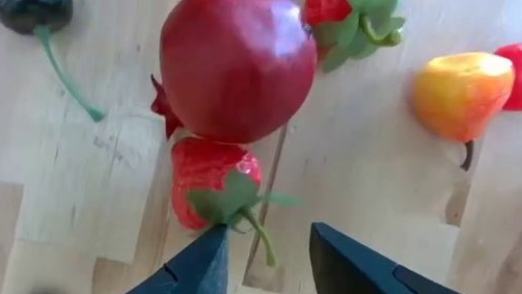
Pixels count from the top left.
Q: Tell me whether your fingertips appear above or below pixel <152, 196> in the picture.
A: Below.
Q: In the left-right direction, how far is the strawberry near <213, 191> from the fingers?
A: 2.0 centimeters left.
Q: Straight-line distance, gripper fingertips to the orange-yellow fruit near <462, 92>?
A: Roughly 8.2 centimeters.
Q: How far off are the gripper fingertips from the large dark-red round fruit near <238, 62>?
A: Roughly 5.6 centimeters.
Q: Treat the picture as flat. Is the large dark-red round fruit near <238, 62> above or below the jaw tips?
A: Above.
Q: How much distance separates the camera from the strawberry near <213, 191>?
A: Roughly 10.3 centimeters.
